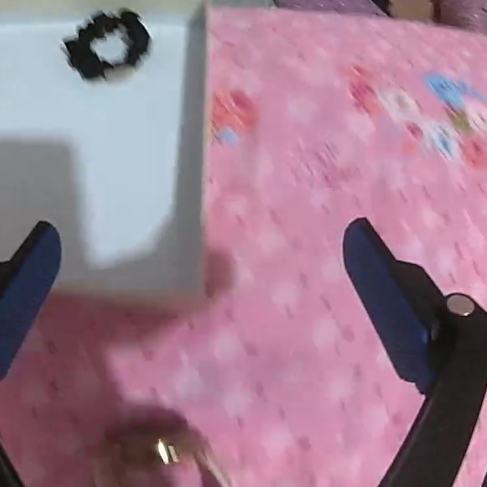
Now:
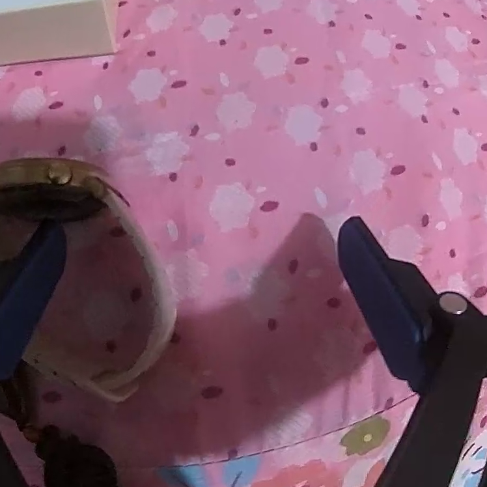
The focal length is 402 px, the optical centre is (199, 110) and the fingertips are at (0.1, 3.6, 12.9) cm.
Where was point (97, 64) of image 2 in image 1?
[184, 322]
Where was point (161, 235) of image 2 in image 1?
[228, 457]
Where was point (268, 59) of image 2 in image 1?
[324, 332]
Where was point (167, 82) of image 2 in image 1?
[242, 348]
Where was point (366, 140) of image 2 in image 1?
[383, 400]
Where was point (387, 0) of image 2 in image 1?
[430, 260]
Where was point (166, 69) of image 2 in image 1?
[242, 337]
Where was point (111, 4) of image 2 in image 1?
[197, 271]
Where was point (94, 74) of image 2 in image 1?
[181, 333]
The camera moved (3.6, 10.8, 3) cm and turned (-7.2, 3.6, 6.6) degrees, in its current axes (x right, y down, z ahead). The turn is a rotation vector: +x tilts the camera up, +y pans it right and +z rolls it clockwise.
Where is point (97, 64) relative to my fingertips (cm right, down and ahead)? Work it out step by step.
In image 1: (184, 322)
Lens distortion: too large to triangulate
Estimated depth ≈ 17.3 cm
Right of the camera = (x - centre x) * depth / focal length = (97 - 199) * 17.3 / 402 = -4.4 cm
Down from the camera = (y - centre y) * depth / focal length = (64 - 110) * 17.3 / 402 = -2.0 cm
Offset = (right, down, depth) - fingertips = (-4.4, -2.0, 17.3) - (0.1, 3.6, 12.9) = (-4.5, -5.6, 4.4) cm
If I closed now, would that point be between the fingertips? no
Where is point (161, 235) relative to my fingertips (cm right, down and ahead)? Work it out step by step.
In image 1: (228, 457)
Lens distortion: too large to triangulate
Estimated depth ≈ 13.0 cm
Right of the camera ≈ -1.3 cm
Down from the camera ≈ 4.2 cm
Offset = (right, down, depth) - fingertips = (-1.3, 4.2, 13.0) - (0.1, 3.6, 12.9) = (-1.4, 0.6, 0.1) cm
If I closed now, would that point be between the fingertips? yes
